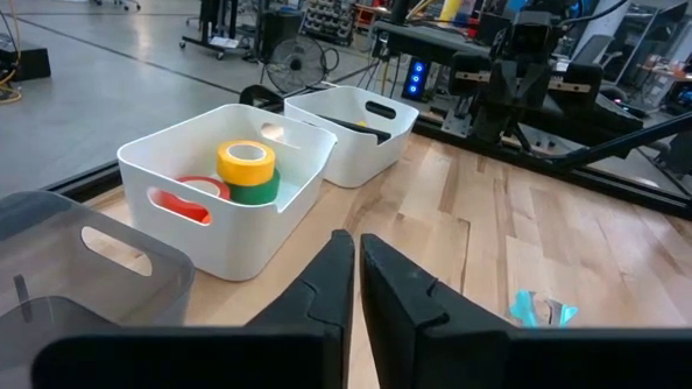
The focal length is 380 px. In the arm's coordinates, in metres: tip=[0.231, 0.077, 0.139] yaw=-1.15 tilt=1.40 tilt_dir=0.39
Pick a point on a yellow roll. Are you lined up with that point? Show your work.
Yellow roll: pixel (246, 156)
Going straight down, the gripper lands: below the image
Gap right in the image ≈ -0.072 m
Gap up in the image ≈ 0.285 m
Image right, in the arm's axes = (cos(yaw), sin(yaw)) = (cos(-1.15), sin(-1.15)) = (0.408, -0.913)
Image up, in the arm's axes = (-sin(yaw), cos(yaw)) = (0.913, 0.408)
Move = gap right × image right + gap up × image up = -0.072 × (0.408, -0.913) + 0.285 × (0.913, 0.408) = (0.231, 0.182) m
New position = tip + move = (0.231, 0.077) + (0.231, 0.182) = (0.462, 0.259) m
Length of the move = √(0.231² + 0.182²) = 0.294 m
Lined up (within 0.02 m)? 0.294 ≥ 0.02, so no
